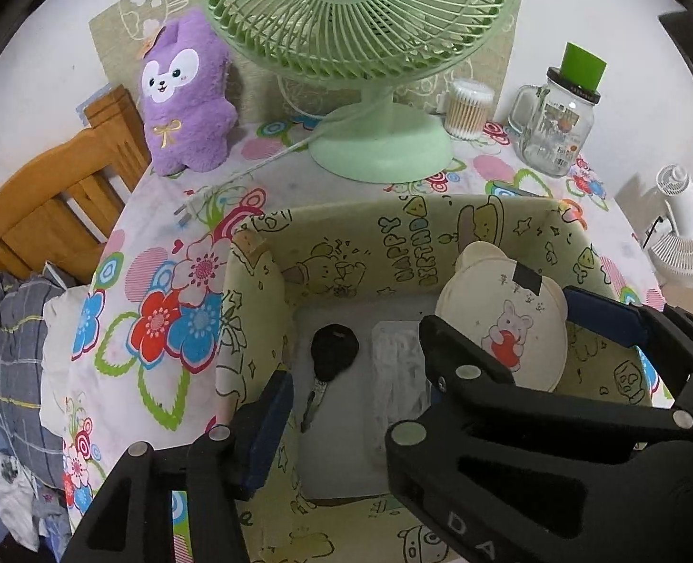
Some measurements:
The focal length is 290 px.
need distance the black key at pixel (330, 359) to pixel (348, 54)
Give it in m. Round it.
Somewhere around 0.21 m.

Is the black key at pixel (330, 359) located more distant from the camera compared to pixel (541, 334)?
yep

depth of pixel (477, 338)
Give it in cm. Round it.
Close to 11 cm.

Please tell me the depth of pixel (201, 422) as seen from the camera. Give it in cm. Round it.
I'd estimate 18 cm.

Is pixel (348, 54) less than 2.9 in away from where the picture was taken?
nope

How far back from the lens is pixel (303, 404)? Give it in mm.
It's 174 mm away.

